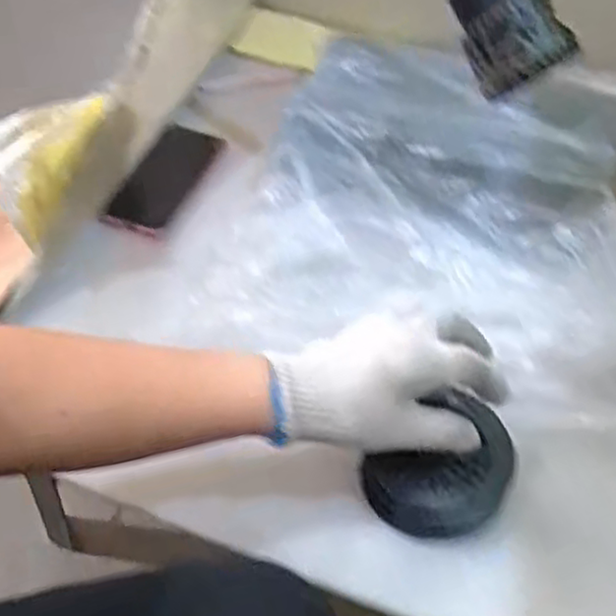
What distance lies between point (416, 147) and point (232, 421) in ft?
1.126

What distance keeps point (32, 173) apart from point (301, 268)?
241mm

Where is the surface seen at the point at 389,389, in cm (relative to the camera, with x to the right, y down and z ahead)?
(5.2, 5.2, 45.8)

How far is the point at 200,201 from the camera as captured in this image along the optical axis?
69.5 centimetres

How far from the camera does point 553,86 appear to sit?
0.701 metres

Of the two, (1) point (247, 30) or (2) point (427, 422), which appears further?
(1) point (247, 30)

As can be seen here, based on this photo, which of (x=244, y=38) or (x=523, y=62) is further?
(x=244, y=38)

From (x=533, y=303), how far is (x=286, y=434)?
0.233m

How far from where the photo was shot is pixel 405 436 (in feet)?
1.544

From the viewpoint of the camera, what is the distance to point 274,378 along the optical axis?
0.429 metres

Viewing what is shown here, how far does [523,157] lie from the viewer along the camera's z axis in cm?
62.3

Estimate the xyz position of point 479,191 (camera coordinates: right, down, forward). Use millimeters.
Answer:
(152, -106, 627)

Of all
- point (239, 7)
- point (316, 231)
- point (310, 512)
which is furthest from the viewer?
point (239, 7)

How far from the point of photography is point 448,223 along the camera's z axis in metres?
0.621

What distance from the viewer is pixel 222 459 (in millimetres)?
529

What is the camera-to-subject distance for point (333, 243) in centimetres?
58.6

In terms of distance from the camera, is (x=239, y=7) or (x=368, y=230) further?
(x=239, y=7)

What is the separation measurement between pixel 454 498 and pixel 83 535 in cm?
60.8

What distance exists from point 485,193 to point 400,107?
0.120m

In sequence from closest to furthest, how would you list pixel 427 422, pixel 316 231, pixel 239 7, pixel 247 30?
pixel 427 422
pixel 316 231
pixel 239 7
pixel 247 30

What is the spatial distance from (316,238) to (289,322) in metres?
0.074

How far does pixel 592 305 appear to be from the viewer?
0.545 m

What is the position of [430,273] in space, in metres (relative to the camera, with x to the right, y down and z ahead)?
(0.102, -0.031, 0.592)
